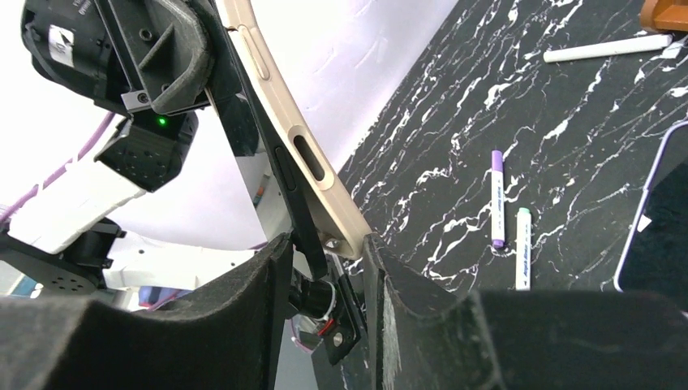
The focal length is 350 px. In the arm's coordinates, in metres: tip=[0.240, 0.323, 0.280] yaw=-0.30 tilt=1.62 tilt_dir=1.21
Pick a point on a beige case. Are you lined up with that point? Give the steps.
Beige case: at (342, 227)
Where the gripper would land if lowered straight down: (326, 240)
Error right in the picture ≈ 0.016 m
Error up in the picture ≈ -0.005 m (as if seen from straight overhead; perspective puts the point's pixel above the landing spot)
Picture right, in the arm's axes = (cos(yaw), sin(yaw)) = (cos(-0.30), sin(-0.30)) = (0.955, -0.296)
Picture up, in the arm's axes = (-sin(yaw), cos(yaw)) = (0.296, 0.955)
Move = error right × picture right + error up × picture up = 0.016 × (0.955, -0.296) + (-0.005) × (0.296, 0.955) = (0.014, -0.010) m
Target = tip + move = (0.240, 0.323) + (0.014, -0.010) = (0.254, 0.313) m
Distance to move = √(0.014² + (-0.010)²) = 0.017 m
Lined up (within 0.02 m)? 0.017 < 0.02, so yes
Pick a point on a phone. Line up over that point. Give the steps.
Phone: at (653, 264)
Where the gripper would land if lowered straight down: (326, 240)
Error right in the picture ≈ 0.068 m
Error up in the picture ≈ 0.051 m (as if seen from straight overhead; perspective puts the point's pixel below the landing spot)
Picture right, in the arm's axes = (cos(yaw), sin(yaw)) = (cos(-0.30), sin(-0.30)) = (0.955, -0.296)
Picture up, in the arm's axes = (-sin(yaw), cos(yaw)) = (0.296, 0.955)
Move = error right × picture right + error up × picture up = 0.068 × (0.955, -0.296) + 0.051 × (0.296, 0.955) = (0.080, 0.029) m
Target = tip + move = (0.240, 0.323) + (0.080, 0.029) = (0.320, 0.352) m
Distance to move = √(0.080² + 0.029²) = 0.085 m
Lined up before moving (within 0.02 m)? 0.085 ≥ 0.02, so no
